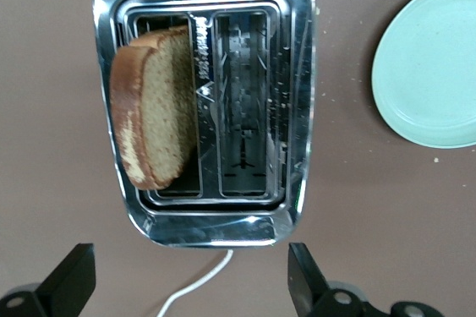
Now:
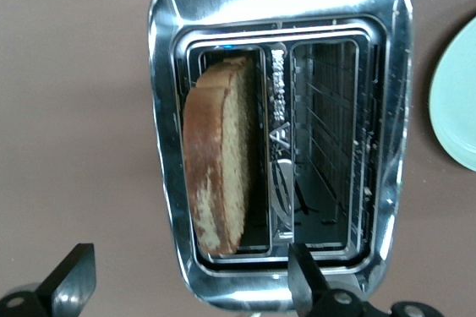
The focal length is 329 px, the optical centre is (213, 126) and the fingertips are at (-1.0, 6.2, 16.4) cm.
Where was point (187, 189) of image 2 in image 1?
[114, 129]
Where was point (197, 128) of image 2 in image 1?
[121, 77]
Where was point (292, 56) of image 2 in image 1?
[212, 23]
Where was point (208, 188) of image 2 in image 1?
[129, 127]
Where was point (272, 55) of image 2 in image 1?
[196, 21]
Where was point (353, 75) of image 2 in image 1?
[266, 41]
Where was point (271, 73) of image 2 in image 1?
[196, 37]
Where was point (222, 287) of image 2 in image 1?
[162, 224]
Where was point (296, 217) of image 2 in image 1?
[230, 169]
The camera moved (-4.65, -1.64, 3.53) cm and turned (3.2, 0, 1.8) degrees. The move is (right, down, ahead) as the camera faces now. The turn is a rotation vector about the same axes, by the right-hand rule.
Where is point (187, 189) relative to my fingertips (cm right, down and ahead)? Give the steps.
Match in image 1: (114, 129)
Lens distortion: small
With the camera's turn undone = (114, 129) rotated by (-3.2, 0, -1.8) degrees = (114, 151)
Parallax in x = 114 - 187 = -73 px
Pixels from centre = 114 - 213 = -99 px
Depth = (focal length * move right - pixels from centre * move ahead) / parallax = (329 * (-4.65) - (-99) * 3.53) / (-73) = (-1529.85 - (-349.47)) / (-73) = -1180.38 / (-73) = 16.2 cm
Right of the camera = (x - centre x) * depth / focal length = (187 - 213) * 16.2 / 329 = -1.3 cm
Down from the camera = (y - centre y) * depth / focal length = (189 - 126) * 16.2 / 329 = 3.1 cm
From the fingertips = (right, down, depth) - fingertips = (-1.3, 3.1, 16.2) - (-1.0, 6.2, 16.4) = (-0.3, -3.1, -0.2) cm
Between the fingers? no
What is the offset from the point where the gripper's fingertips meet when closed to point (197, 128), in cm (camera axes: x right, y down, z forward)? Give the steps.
Match in image 1: (121, 77)
Lens distortion: small
With the camera's turn undone = (121, 77) rotated by (-3.2, 0, -1.8) degrees = (120, 99)
Parallax in x = 120 - 197 = -77 px
Pixels from centre = 120 - 213 = -93 px
Depth = (focal length * move right - pixels from centre * move ahead) / parallax = (329 * (-4.65) - (-93) * 3.53) / (-77) = (-1529.85 - (-328.29)) / (-77) = -1201.56 / (-77) = 15.6 cm
Right of the camera = (x - centre x) * depth / focal length = (197 - 213) * 15.6 / 329 = -0.8 cm
Down from the camera = (y - centre y) * depth / focal length = (128 - 126) * 15.6 / 329 = 0.1 cm
From the fingertips = (right, down, depth) - fingertips = (-0.8, 0.1, 15.6) - (-1.0, 6.2, 16.4) = (0.2, -6.1, -0.8) cm
Between the fingers? no
